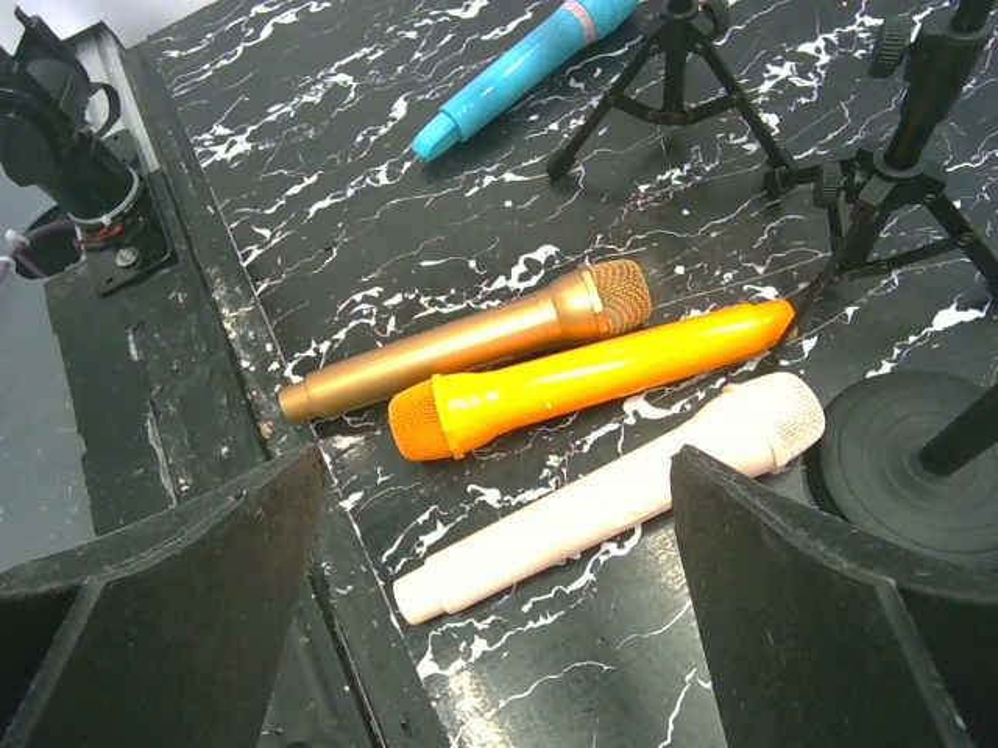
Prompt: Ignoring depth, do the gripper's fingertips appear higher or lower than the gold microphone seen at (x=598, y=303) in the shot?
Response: In the shot, the gripper's fingertips appear lower than the gold microphone seen at (x=598, y=303).

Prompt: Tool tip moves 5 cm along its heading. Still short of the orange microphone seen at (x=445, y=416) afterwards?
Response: yes

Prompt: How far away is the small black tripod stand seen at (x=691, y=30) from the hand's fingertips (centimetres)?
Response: I estimate 34.1 cm.

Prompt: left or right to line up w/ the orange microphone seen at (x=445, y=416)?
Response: For the orange microphone seen at (x=445, y=416), it's left.

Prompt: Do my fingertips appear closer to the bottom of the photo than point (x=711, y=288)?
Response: Yes.

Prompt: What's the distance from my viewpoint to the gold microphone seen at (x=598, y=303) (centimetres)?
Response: I'd estimate 34.7 cm.

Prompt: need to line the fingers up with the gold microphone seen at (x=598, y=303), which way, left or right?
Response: Should be right.

